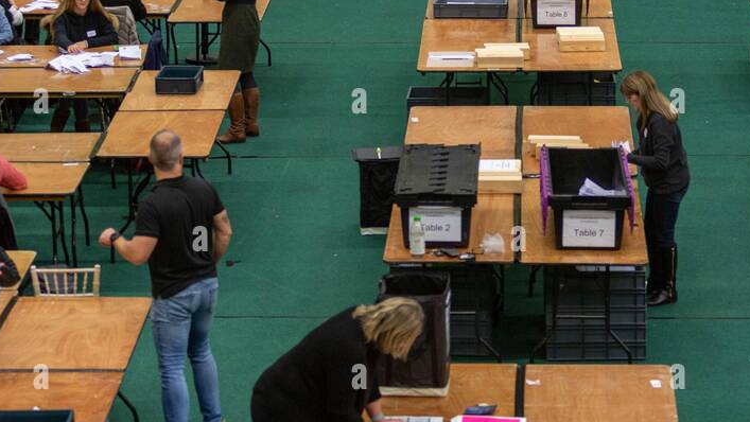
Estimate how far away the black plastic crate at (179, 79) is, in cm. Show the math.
Edge pixels: (154, 79), (203, 79)
True size ≈ 32.4 cm
Size in pixels = 203 - 154 = 49 px
Focal length ≈ 1690 px
Depth = focal length * true size / size in pixels = 1690 * 32.4 / 49 = 1117.5 cm
